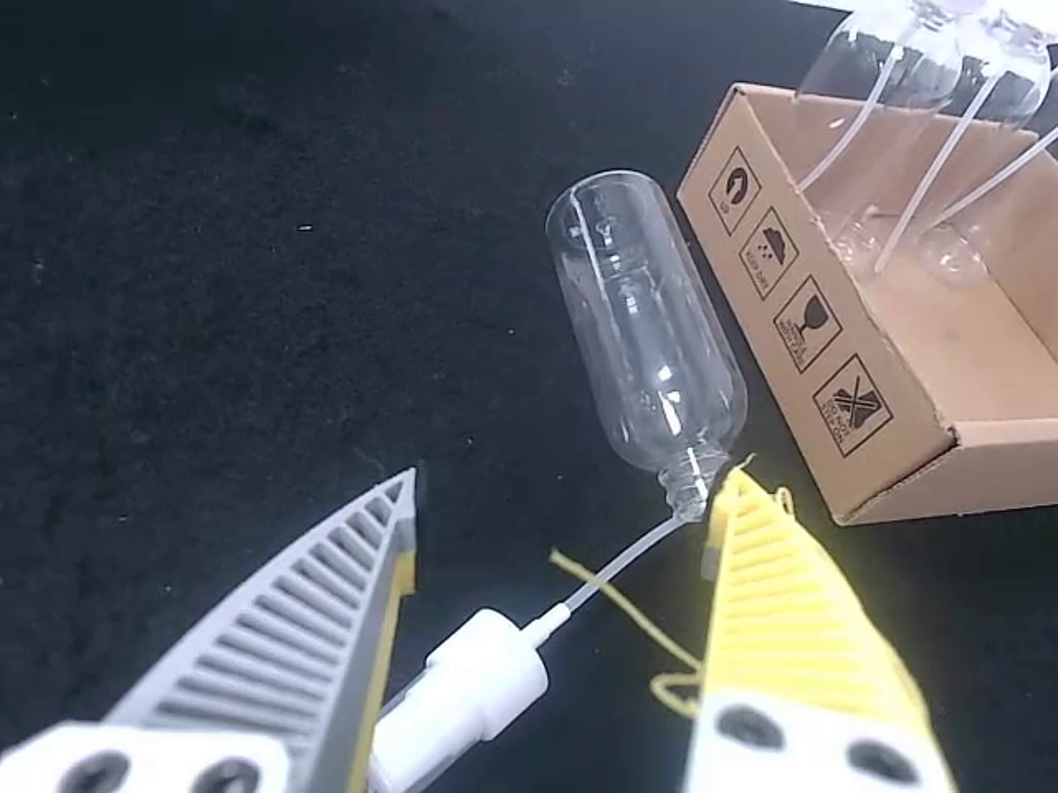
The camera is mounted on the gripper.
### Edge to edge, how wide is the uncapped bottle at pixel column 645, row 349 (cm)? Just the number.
4.2

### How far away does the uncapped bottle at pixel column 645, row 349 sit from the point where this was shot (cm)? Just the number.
21.6

